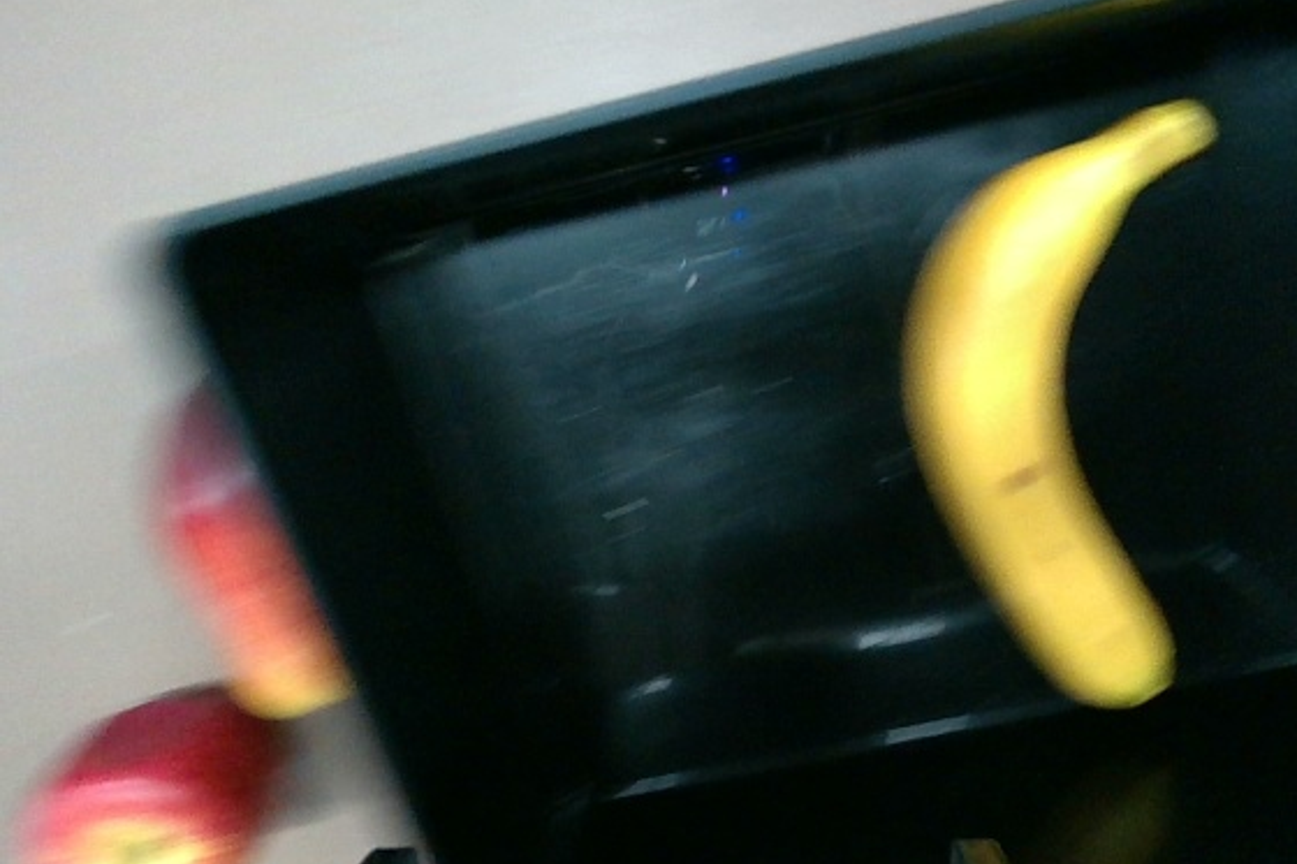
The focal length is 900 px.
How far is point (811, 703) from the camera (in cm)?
33.8
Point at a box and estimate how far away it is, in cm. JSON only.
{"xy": [695, 489], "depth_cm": 30.9}
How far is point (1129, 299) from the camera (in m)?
0.286
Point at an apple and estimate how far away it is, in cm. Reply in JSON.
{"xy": [140, 804], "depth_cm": 28.9}
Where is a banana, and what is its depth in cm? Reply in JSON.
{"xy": [1031, 399], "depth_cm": 26.4}
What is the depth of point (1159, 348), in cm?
29.1
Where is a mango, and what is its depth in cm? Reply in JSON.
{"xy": [230, 564], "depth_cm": 26.1}
